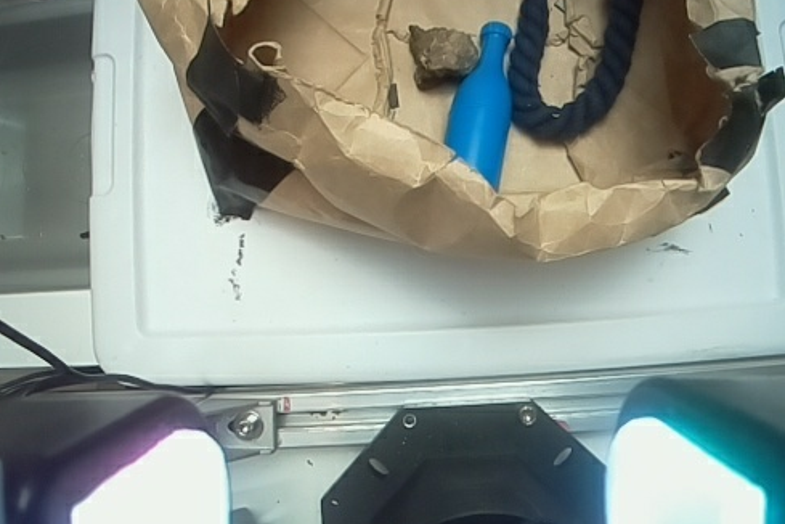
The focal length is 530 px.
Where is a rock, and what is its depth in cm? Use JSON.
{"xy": [445, 55], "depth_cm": 27.9}
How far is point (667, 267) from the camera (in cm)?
28.5
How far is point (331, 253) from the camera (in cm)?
29.0
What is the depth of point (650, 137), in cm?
28.5
